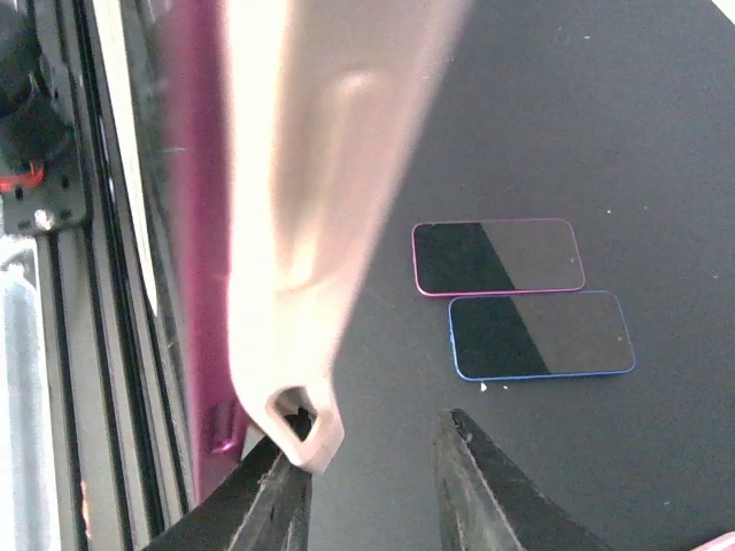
Give an estimate of the distance between point (142,349) and point (517,489). Measure in inches.
=> 14.3 inches.
Give an estimate of the distance between point (113,434) and point (572,330). Measure in inches.
=> 14.7 inches.
Give an estimate of the distance between point (579,381) and point (657,196). Measure in inches.
=> 8.3 inches.
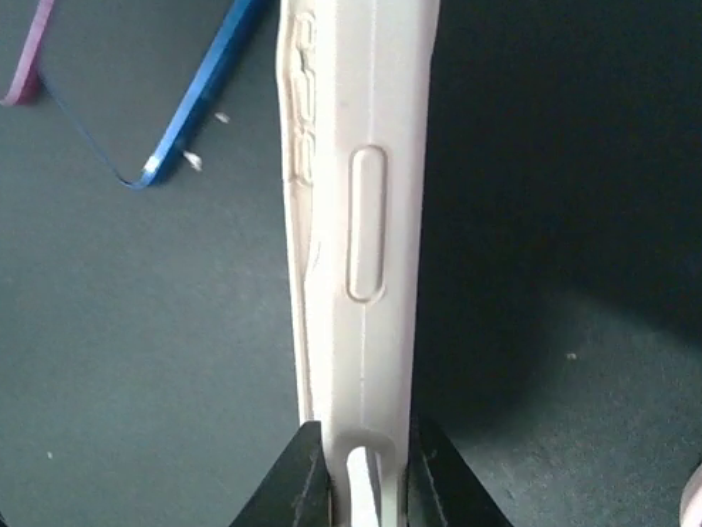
Give an estimate of the distance between point (97,514) and point (178,487). Measure in inches.
=> 2.3 inches.
Give an estimate of the distance between point (138,43) and point (520,406). Measure in inches.
=> 5.9 inches.
Give an estimate of the distance between point (299,154) and point (598,37). Measure in inches.
=> 3.0 inches.
